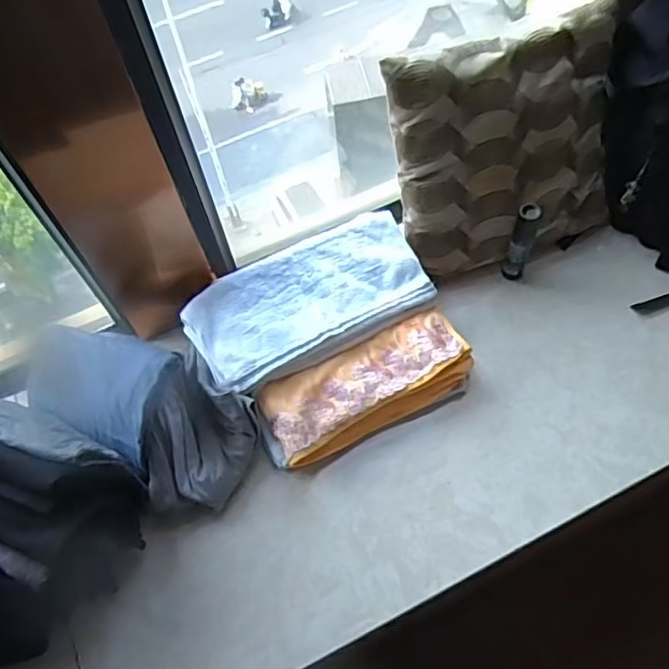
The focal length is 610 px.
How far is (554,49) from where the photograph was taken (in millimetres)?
939

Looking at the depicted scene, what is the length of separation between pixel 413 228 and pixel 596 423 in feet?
1.425

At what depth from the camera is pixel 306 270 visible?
1019 millimetres

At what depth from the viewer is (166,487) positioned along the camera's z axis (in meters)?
0.898

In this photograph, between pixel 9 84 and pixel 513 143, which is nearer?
pixel 9 84

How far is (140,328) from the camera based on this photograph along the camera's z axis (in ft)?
3.602

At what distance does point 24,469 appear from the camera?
0.749 metres

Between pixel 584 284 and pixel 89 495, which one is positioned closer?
pixel 89 495

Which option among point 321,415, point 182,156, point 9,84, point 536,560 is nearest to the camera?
point 9,84

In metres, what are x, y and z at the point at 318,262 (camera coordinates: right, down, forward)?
(-0.027, -0.121, 1.023)

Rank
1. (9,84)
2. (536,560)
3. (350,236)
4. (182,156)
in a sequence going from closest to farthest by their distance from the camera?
(9,84), (182,156), (350,236), (536,560)

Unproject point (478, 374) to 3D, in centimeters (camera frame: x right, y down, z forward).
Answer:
(23.9, 6.6, 100.6)

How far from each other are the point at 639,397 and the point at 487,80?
0.552 metres

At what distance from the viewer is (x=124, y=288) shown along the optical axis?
1061 millimetres

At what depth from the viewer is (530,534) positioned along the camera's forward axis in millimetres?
891

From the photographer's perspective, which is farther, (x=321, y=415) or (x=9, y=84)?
(x=321, y=415)

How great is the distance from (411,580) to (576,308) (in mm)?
551

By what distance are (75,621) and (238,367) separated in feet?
1.401

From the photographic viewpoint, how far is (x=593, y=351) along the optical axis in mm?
1034

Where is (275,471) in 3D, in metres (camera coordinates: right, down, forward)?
(-0.093, 0.216, 0.950)

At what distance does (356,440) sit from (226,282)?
13.19 inches

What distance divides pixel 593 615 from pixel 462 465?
1.548 ft

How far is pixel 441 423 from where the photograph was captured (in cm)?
95.4
